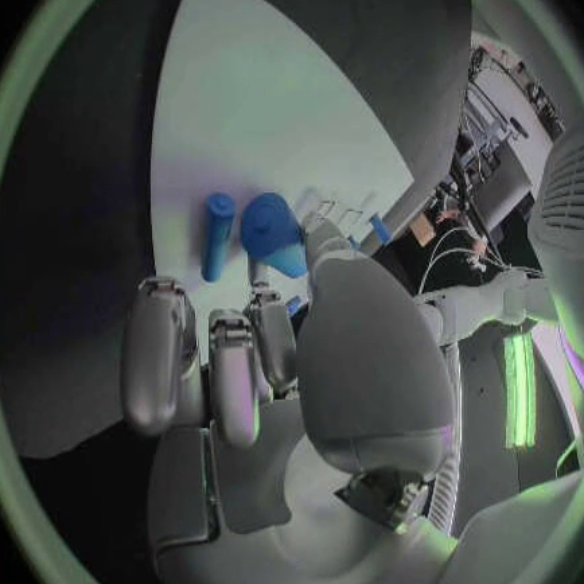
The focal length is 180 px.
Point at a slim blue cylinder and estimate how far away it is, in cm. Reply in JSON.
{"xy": [217, 236], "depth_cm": 8.5}
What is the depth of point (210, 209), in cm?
7.6
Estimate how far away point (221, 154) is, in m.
0.069
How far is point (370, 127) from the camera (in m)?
0.113
